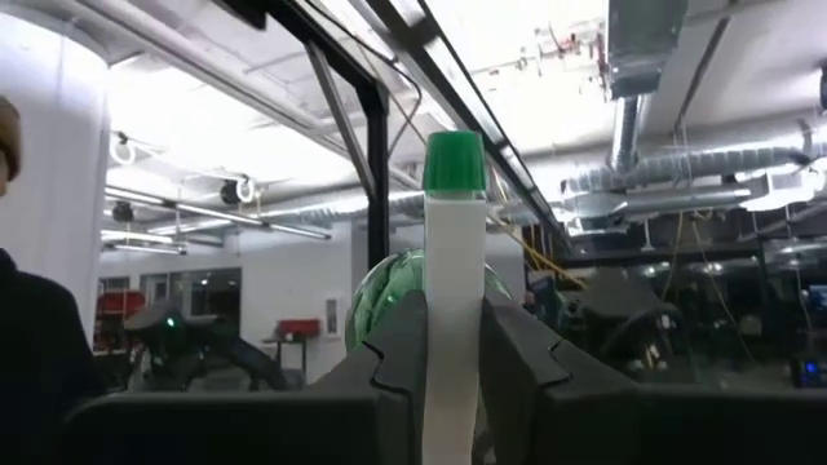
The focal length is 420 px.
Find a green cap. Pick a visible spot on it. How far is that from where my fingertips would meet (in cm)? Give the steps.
Where the fingertips would meet: at (450, 306), depth ≈ 10.9 cm
Green cap: at (452, 160), depth ≈ 9.6 cm
Forward = object depth - fingertip depth = 9.6 - 10.9 = -1.3 cm
Right of the fingertips ≈ -0.1 cm
Down from the fingertips ≈ -3.6 cm
Total distance = sqrt(forward^2 + right^2 + down^2) = sqrt((-1.3)^2 + (-0.1)^2 + (-3.6)^2) = 3.8 cm
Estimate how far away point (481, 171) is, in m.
0.10
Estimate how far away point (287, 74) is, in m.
3.25
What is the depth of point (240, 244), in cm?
591.5
